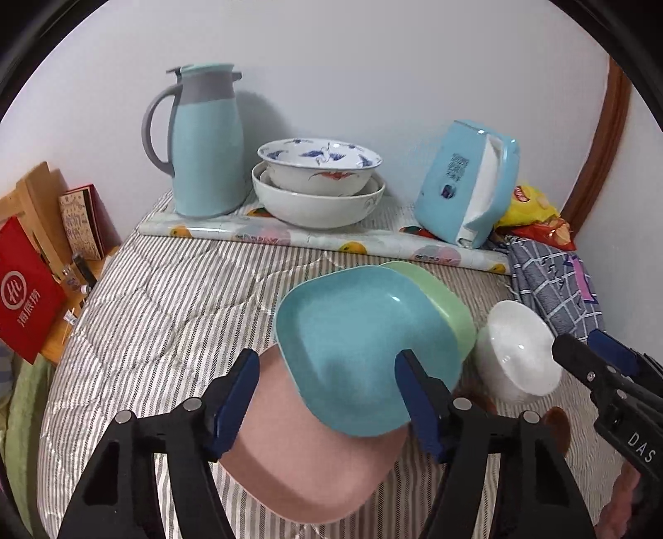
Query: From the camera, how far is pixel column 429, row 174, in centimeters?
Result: 37.2 cm
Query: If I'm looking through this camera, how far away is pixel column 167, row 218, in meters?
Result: 0.339 m
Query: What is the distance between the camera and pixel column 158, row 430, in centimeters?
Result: 5.8 cm
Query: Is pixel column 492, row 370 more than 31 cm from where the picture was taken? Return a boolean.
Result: false
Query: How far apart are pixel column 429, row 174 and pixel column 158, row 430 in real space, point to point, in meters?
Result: 0.452 m
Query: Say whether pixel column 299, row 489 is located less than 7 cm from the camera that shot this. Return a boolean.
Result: false
